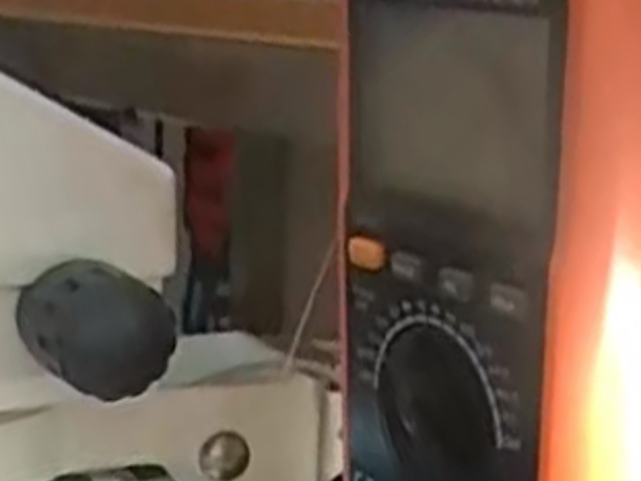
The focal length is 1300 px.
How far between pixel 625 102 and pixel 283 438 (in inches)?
7.90

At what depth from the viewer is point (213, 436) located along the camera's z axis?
0.404m

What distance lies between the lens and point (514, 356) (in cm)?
27.6

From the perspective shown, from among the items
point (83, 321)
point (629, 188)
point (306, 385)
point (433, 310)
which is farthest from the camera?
point (306, 385)

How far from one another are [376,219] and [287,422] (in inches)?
4.86

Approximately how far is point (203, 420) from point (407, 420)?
0.101 meters

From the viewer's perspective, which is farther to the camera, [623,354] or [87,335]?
[87,335]

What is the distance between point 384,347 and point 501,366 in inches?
1.72

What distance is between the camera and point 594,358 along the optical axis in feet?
0.875

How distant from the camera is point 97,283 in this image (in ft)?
1.079

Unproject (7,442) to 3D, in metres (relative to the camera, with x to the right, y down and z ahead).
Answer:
(-0.087, 0.056, 0.365)

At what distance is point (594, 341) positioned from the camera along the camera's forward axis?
0.266 m

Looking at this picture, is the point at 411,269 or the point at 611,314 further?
the point at 411,269

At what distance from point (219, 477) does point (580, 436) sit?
168 millimetres

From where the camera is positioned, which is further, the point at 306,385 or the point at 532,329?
the point at 306,385

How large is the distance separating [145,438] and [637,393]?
0.168m

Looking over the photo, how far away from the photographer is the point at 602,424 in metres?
0.273

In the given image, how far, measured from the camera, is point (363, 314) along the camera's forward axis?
0.323 meters

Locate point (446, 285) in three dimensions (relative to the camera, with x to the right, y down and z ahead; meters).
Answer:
(0.028, 0.010, 0.287)

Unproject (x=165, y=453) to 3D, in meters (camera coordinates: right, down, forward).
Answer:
(-0.047, 0.065, 0.396)

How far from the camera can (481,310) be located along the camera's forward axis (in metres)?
0.281

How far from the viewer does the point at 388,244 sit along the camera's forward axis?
1.017 feet

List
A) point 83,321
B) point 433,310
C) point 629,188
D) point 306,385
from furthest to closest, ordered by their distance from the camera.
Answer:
point 306,385
point 83,321
point 433,310
point 629,188
